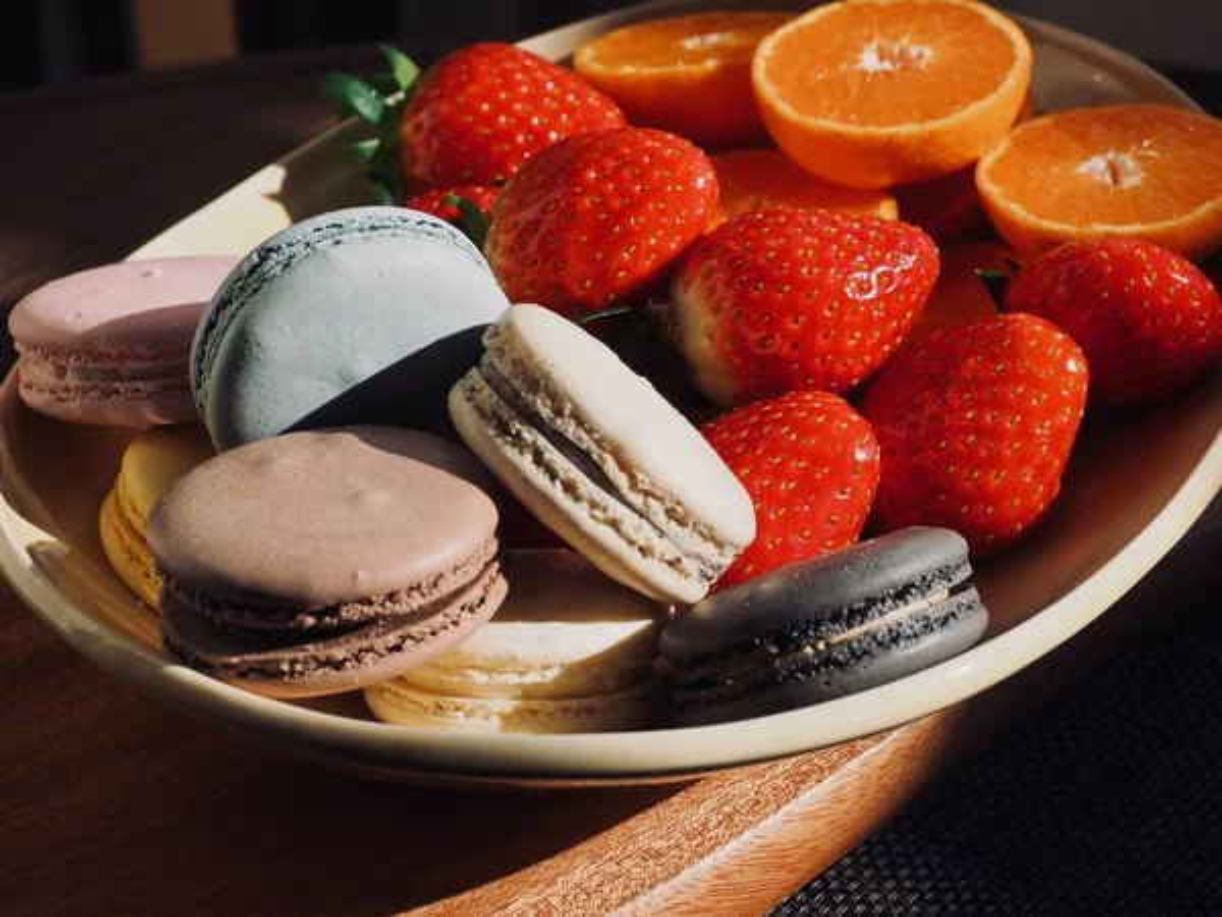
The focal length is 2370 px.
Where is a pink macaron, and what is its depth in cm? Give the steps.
Position in the image: (115, 341)
Endpoints: (21, 390), (237, 261)
Size in pixels = sqrt((237 - 21)**2 + (390 - 261)**2) = 252 px
Real size ~ 3.9 cm
Depth = focal length * real size / size in pixels = 2370 * 3.9 / 252 = 36.7 cm
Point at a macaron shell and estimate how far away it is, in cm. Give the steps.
Position in the image: (328, 653)
Endpoints: (178, 661), (500, 604)
Size in pixels = sqrt((500 - 178)**2 + (661 - 604)**2) = 327 px
Real size ~ 4.3 cm
Depth = focal length * real size / size in pixels = 2370 * 4.3 / 327 = 31.2 cm
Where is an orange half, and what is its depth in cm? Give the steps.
Position in the image: (683, 74)
Endpoints: (573, 66), (750, 76)
Size in pixels = sqrt((750 - 573)**2 + (76 - 66)**2) = 177 px
Real size ~ 3.5 cm
Depth = focal length * real size / size in pixels = 2370 * 3.5 / 177 = 46.9 cm
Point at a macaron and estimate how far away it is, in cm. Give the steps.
Position in the image: (324, 561)
Endpoints: (161, 594), (495, 528)
Size in pixels = sqrt((495 - 161)**2 + (594 - 528)**2) = 340 px
Real size ~ 4.5 cm
Depth = focal length * real size / size in pixels = 2370 * 4.5 / 340 = 31.4 cm
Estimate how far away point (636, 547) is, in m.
0.321
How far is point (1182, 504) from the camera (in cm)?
34.8
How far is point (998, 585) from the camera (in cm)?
35.8
